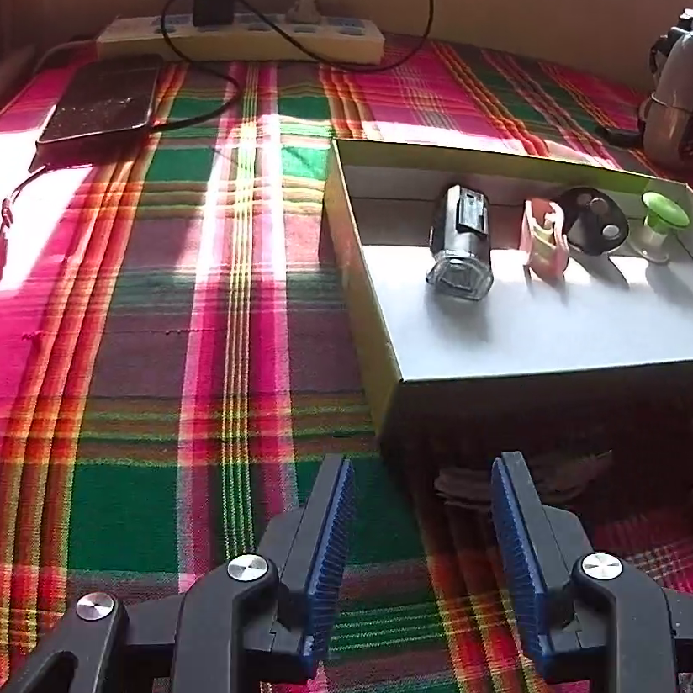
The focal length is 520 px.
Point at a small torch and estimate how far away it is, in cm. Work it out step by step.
Location: (461, 247)
Edge pixels: (431, 239), (490, 245)
Size in pixels = sqrt((490 - 431)^2 + (245 - 239)^2) = 59 px
Physical size ≈ 2.7 cm
Depth = focal length * physical size / size in pixels = 520 * 2.7 / 59 = 23.8 cm
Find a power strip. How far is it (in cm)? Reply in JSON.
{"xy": [244, 35], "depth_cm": 36.7}
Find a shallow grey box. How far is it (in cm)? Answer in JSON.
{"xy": [589, 373], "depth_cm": 17.3}
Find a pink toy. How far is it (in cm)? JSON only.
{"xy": [542, 239], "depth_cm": 25.7}
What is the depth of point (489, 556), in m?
0.157
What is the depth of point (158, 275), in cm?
20.3
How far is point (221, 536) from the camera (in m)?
0.142
